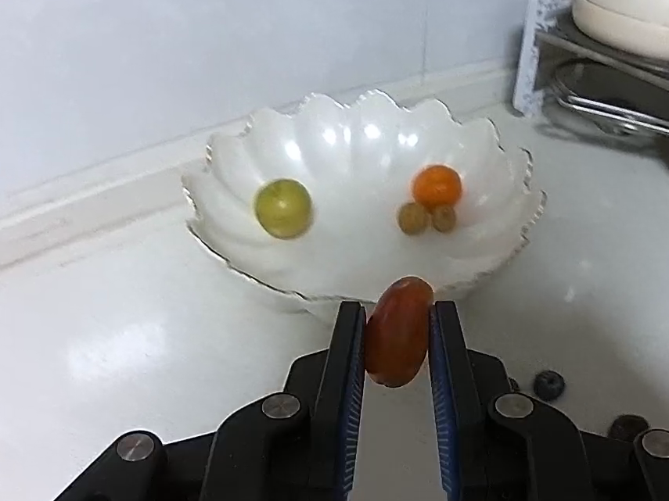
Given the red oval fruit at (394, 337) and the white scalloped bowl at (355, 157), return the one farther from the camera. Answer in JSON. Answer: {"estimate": "white scalloped bowl"}
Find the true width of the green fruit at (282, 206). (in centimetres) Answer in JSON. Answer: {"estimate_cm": 5}
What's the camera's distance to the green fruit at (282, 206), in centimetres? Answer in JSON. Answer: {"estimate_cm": 38}
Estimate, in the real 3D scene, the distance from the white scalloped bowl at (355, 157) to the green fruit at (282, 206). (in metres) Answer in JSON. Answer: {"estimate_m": 0.13}
